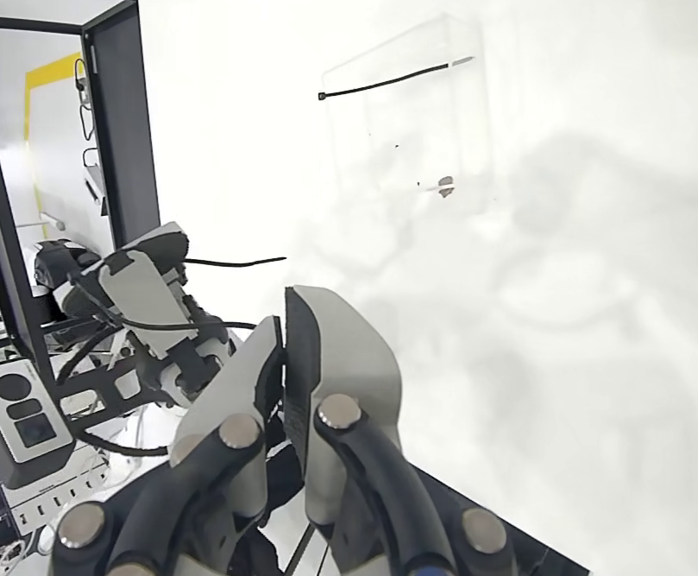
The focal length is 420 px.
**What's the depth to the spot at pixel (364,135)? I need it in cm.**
Its depth is about 33.3 cm.

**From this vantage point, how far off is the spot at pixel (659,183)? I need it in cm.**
Looks like 23.0 cm.

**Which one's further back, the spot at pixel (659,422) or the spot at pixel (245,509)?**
the spot at pixel (659,422)

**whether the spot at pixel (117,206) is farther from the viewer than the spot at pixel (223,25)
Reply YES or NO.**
YES

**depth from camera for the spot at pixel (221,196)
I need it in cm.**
Roughly 47.0 cm from the viewpoint.

